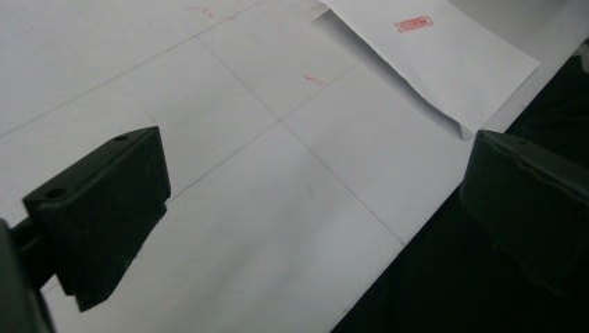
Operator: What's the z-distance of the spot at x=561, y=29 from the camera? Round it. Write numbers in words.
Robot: Twenty-seven centimetres.
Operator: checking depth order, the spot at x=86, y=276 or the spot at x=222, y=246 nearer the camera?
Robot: The spot at x=86, y=276.
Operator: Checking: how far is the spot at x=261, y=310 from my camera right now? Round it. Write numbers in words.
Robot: Fifteen centimetres.
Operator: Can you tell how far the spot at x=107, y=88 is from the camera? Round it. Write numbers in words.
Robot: Nineteen centimetres.
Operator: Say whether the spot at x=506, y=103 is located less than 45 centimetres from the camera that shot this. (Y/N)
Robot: Y.
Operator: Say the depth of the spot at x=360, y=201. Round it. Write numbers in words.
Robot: Eighteen centimetres.
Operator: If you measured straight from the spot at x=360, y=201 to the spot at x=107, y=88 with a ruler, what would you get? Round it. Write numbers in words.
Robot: Eighteen centimetres.
